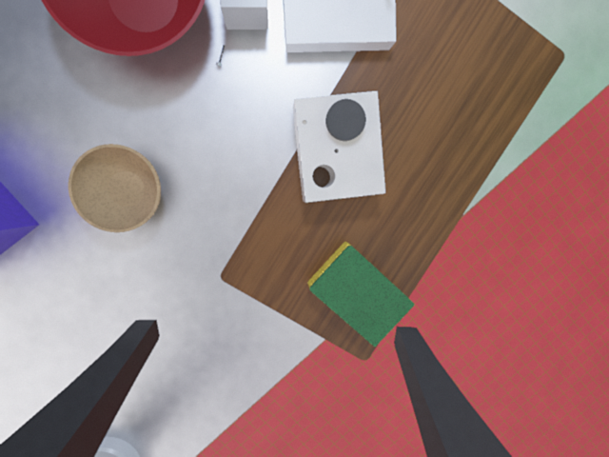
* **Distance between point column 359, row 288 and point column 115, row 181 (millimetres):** 319
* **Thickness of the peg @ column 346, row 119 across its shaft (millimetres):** 44
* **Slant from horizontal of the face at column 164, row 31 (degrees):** 47
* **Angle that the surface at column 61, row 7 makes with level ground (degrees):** 57
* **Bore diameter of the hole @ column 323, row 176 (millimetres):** 27
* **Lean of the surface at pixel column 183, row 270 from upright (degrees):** 90
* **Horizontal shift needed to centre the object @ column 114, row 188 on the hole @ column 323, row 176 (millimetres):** 234
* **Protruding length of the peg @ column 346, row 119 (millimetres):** 8
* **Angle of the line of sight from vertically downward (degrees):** 8
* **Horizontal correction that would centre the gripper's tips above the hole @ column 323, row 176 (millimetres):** 84
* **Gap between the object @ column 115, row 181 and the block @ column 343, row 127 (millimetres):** 161
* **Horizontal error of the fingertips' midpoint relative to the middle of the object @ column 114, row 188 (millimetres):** 187
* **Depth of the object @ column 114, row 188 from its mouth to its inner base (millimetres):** 29
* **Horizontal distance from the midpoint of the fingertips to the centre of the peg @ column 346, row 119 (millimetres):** 147
